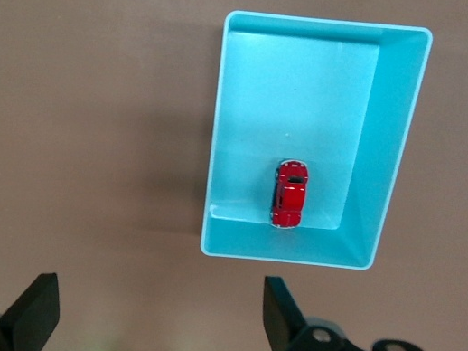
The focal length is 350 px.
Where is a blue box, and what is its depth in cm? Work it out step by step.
Position in the image: (404, 133)
Opposite edges: (303, 263), (329, 20)
Size in the image = sqrt((329 - 303)^2 + (263 - 20)^2) = 244 px
True size: about 31.8 cm
Distance from the camera = focal length * true size / size in the image = 350 * 31.8 / 244 = 45.6 cm
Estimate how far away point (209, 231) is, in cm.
53.0
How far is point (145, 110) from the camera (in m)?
0.538
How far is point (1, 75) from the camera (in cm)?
53.3
